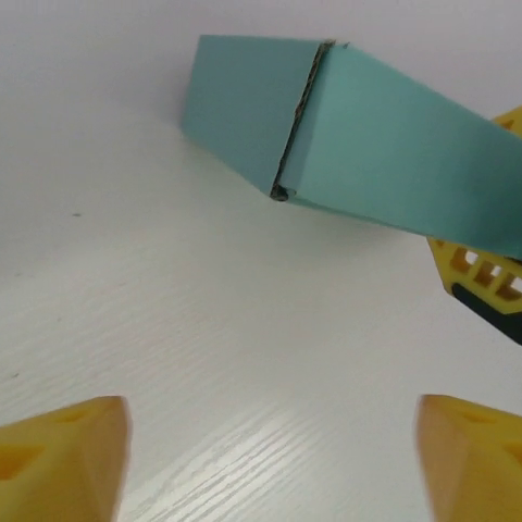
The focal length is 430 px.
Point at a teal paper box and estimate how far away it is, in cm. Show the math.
Position in the image: (425, 157)
Opposite edges: (375, 220), (410, 79)
Span in the image = √((410 − 375)² + (220 − 79)²) = 145 px
Physical span ≈ 3.5 cm
Distance from the camera = focal length × physical span ÷ span in the image = 430 × 3.5 ÷ 145 = 10.4 cm
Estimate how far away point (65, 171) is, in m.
0.165
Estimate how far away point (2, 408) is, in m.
0.146
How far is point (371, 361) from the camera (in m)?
0.244
